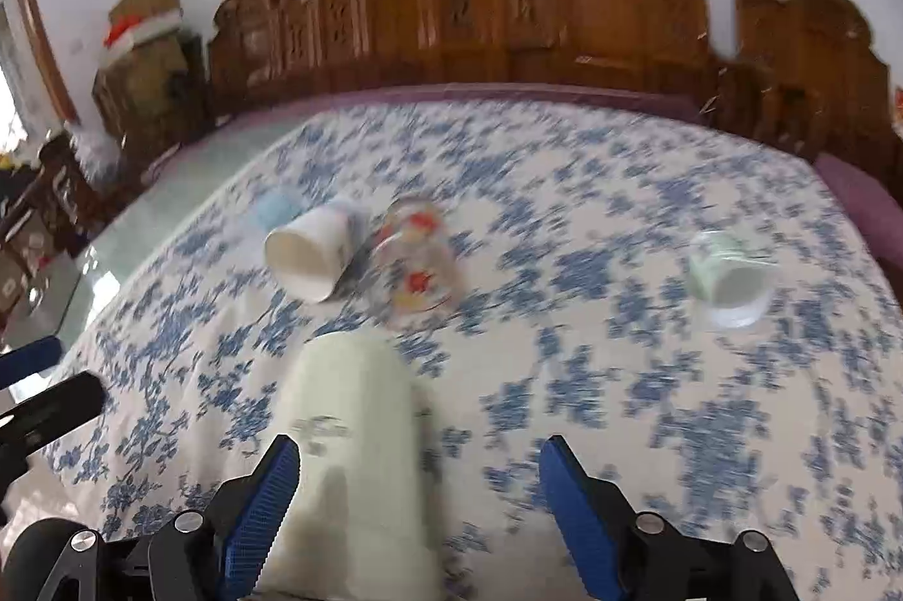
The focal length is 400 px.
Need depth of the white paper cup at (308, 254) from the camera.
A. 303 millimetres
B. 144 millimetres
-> A
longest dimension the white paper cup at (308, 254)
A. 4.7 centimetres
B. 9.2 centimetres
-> B
